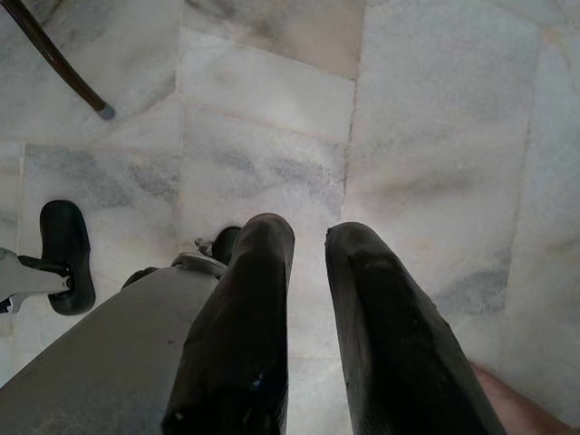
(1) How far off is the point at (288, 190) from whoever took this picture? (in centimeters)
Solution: I'd say 64.4 centimeters.
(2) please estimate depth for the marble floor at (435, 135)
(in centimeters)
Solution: The marble floor at (435, 135) sits about 65.5 centimeters away.
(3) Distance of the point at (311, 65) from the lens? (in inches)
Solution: 25.0 inches.
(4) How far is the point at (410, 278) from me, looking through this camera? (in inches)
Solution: It's 2.7 inches away.
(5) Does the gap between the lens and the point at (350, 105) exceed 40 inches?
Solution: No
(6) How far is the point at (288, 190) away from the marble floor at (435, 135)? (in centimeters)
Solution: Best guess: 28.2 centimeters.
